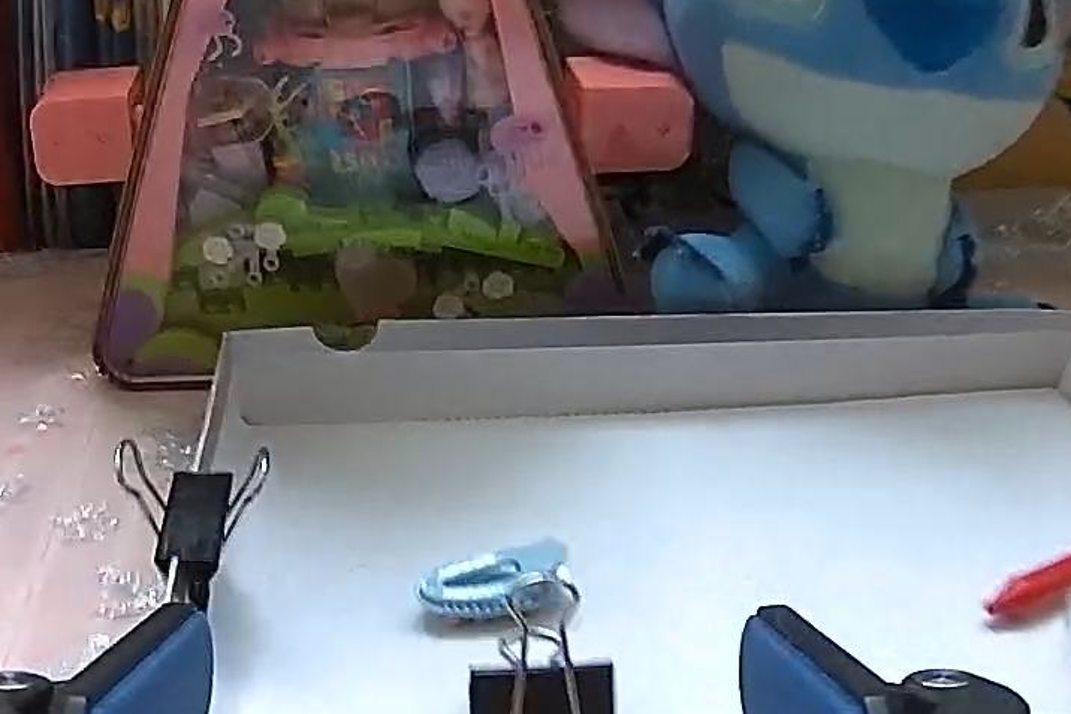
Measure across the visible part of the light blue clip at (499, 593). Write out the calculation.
Actual span ~ 3.9 cm
Edges: (423, 608), (570, 580)
Span in the image = sqrt((570 - 423)**2 + (608 - 580)**2) = 150 px
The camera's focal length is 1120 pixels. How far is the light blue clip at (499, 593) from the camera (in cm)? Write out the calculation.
Distance from the camera = focal length * actual span / span in the image = 1120 * 3.9 / 150 = 29.1 cm
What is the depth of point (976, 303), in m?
0.387
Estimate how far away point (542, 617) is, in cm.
28.6
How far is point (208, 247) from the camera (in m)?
0.358
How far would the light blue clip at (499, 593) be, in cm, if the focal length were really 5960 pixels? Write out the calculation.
Distance from the camera = focal length * actual span / span in the image = 5960 * 3.9 / 150 = 155.0 cm
